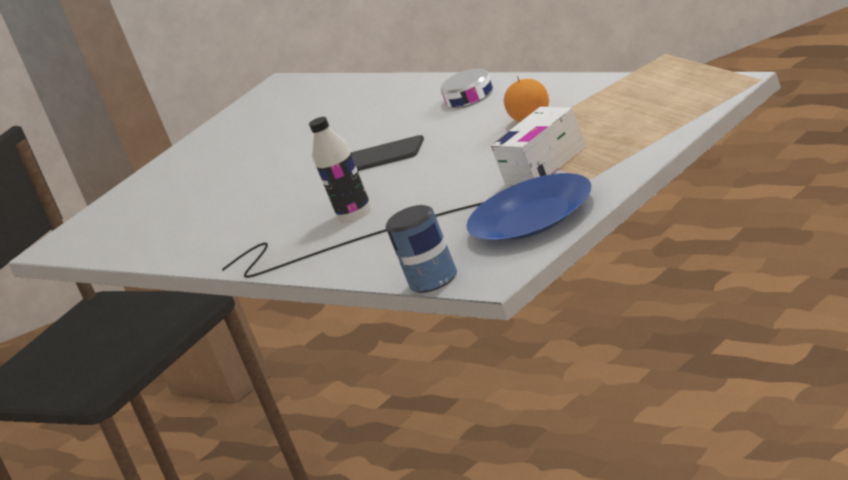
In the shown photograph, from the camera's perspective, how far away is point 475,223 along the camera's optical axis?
412.1 cm

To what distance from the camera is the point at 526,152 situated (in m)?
4.19

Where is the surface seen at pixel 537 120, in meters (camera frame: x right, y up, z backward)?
(0.175, 0.184, -4.257)

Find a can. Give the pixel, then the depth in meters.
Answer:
(421, 248), 3.971 meters

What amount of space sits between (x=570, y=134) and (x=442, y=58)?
98.58 inches

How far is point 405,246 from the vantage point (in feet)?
13.03

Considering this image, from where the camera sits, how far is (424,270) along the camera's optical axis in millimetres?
3984

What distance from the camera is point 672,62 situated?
175.95 inches

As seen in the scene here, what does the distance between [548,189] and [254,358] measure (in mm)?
1387

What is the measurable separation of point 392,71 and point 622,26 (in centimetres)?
57.7

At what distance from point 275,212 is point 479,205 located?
468 millimetres

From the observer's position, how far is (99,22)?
225.29 inches

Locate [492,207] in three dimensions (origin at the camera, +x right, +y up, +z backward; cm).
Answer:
(10.3, 4.9, -415.9)

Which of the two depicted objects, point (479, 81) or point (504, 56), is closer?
point (479, 81)

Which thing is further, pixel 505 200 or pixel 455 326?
pixel 455 326

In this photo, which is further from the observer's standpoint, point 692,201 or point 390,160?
point 692,201

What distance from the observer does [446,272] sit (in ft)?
13.11

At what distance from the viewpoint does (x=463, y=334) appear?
5.93 metres

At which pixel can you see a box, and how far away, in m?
(538, 145), 4.208 m
